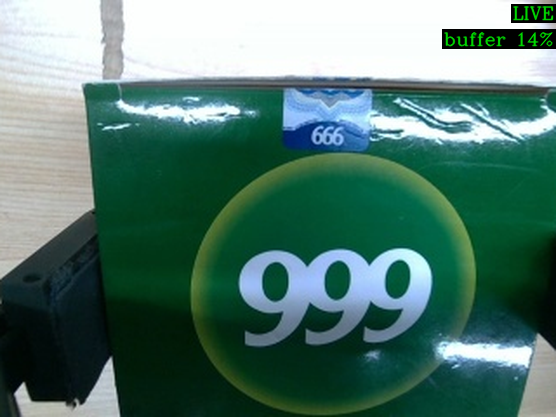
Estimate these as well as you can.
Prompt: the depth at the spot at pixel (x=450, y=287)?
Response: About 71 millimeters.

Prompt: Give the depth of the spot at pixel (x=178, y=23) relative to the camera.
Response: About 163 millimeters.

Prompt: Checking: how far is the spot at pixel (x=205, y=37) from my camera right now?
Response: About 166 millimeters.

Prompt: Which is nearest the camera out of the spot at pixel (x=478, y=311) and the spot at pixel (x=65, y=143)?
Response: The spot at pixel (x=478, y=311).

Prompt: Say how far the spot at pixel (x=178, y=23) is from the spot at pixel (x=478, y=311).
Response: About 158 millimeters.

